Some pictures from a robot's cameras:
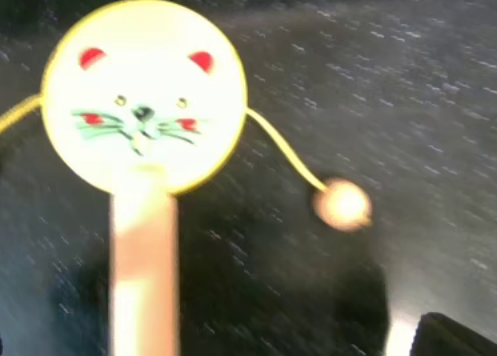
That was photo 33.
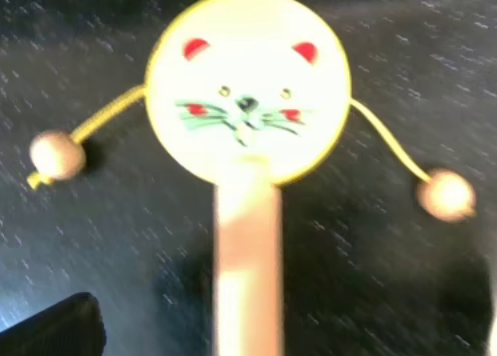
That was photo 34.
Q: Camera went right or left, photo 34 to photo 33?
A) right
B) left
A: A
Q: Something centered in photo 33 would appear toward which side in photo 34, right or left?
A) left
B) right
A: B
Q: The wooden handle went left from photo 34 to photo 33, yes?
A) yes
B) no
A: A
